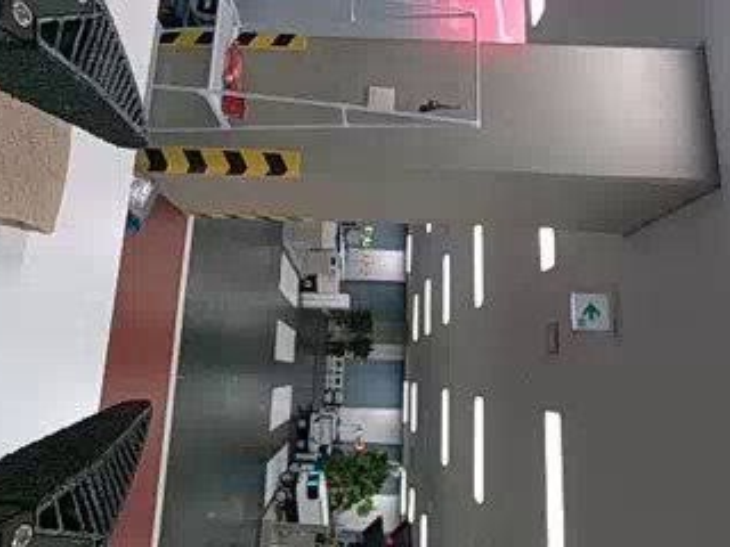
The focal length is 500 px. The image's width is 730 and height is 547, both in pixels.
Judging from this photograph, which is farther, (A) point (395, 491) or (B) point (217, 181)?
(A) point (395, 491)

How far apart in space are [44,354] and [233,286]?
406.5 cm

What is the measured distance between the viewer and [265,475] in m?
6.258

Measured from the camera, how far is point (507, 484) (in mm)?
5158

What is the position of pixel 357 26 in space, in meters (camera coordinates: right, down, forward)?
(-0.042, -1.225, 2.435)

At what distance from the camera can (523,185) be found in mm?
2415

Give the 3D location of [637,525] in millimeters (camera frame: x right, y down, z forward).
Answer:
(1522, 1412, 2810)

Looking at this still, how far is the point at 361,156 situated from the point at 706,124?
159.6 cm

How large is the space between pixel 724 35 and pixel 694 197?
73.1 centimetres

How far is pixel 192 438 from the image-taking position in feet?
11.430

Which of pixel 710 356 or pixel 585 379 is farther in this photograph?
pixel 585 379

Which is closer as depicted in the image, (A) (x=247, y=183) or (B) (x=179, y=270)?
(A) (x=247, y=183)

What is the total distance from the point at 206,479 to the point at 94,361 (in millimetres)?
3738

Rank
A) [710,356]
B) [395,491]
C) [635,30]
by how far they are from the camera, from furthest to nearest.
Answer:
1. [395,491]
2. [635,30]
3. [710,356]

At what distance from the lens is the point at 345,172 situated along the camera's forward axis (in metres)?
2.303

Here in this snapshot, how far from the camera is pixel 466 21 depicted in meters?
2.484

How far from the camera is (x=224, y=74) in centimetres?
208.7

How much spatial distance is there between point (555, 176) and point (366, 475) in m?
7.893

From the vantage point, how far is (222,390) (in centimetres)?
417.7

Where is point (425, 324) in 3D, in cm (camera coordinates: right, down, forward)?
(135.0, 115.9, 1127.1)

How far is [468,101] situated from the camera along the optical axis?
92.32 inches

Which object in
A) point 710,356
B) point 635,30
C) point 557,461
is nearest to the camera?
point 710,356

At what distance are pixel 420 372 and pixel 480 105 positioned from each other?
33.152 feet
